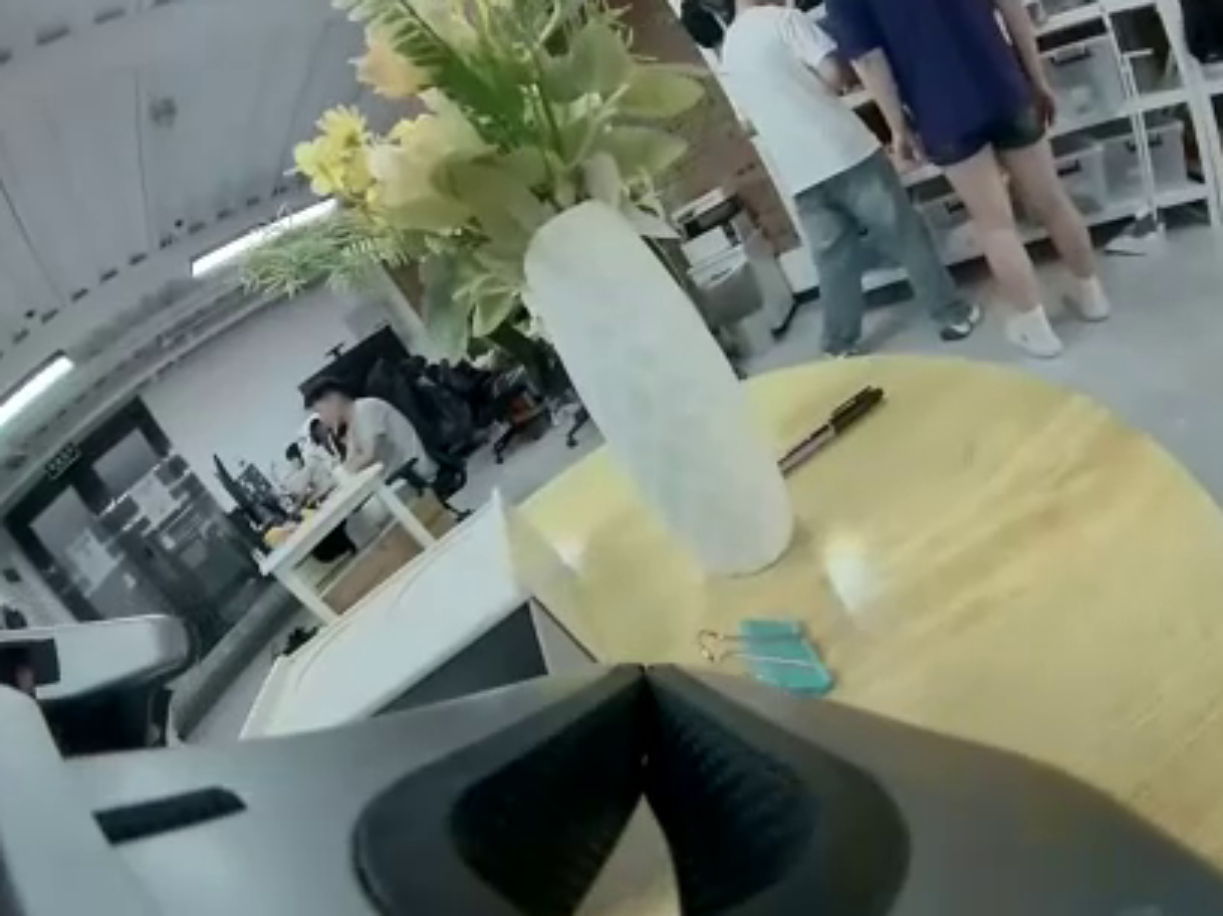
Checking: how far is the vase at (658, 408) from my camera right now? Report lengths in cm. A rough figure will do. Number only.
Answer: 20
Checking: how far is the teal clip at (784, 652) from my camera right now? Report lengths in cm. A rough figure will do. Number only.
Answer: 19
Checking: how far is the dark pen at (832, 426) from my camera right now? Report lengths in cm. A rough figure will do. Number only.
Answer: 30
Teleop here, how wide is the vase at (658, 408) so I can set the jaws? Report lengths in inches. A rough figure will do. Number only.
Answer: 3
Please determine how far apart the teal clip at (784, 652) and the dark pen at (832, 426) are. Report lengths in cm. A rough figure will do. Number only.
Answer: 17
